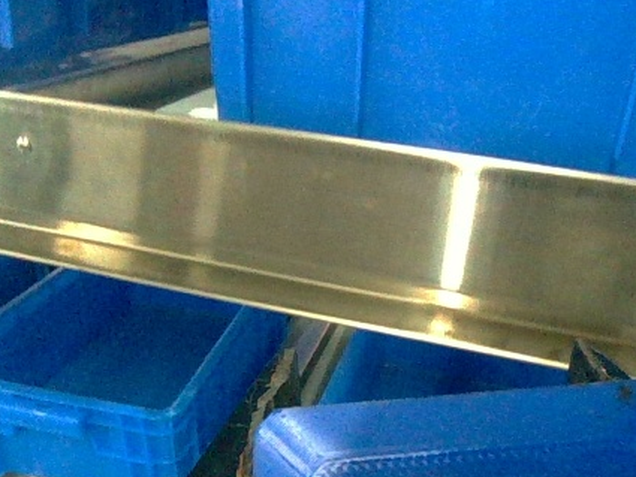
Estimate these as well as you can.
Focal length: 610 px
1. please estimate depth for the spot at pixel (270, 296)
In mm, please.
330 millimetres
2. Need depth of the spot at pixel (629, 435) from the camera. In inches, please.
2.3 inches
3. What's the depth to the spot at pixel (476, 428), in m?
0.060 metres
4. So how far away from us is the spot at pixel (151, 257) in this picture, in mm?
350 millimetres
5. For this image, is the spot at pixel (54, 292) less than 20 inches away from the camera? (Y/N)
N
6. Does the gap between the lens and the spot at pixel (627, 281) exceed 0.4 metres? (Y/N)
N
